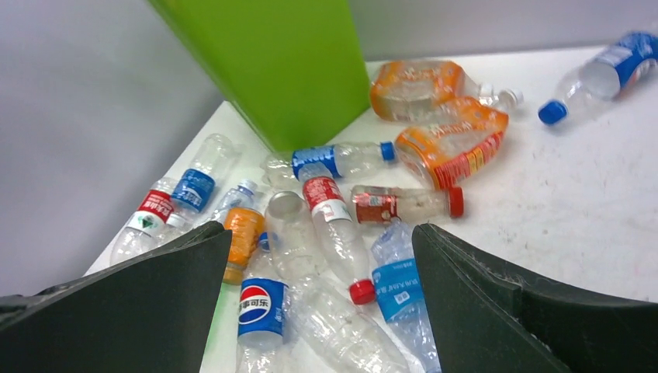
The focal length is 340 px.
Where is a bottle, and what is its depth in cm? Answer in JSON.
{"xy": [337, 229], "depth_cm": 44.4}
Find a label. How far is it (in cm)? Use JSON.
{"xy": [398, 289], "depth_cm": 39.2}
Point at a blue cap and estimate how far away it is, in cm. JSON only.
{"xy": [554, 112], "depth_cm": 45.2}
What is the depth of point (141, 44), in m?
0.78
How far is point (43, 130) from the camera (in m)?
0.65
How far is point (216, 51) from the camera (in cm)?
45.7
